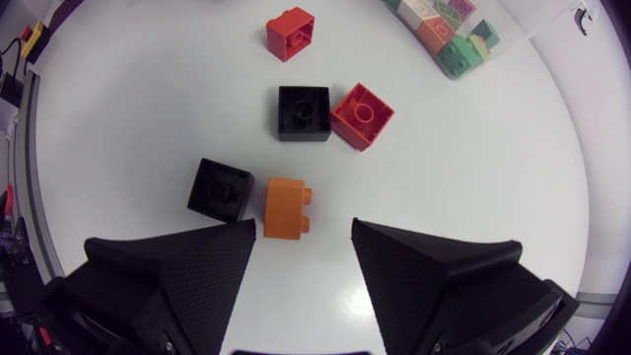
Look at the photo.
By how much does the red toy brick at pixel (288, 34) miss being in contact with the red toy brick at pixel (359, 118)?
52 mm
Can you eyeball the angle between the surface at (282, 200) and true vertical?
89°
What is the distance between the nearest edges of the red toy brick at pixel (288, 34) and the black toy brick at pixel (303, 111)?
33 mm
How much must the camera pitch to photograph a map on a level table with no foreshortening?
11°
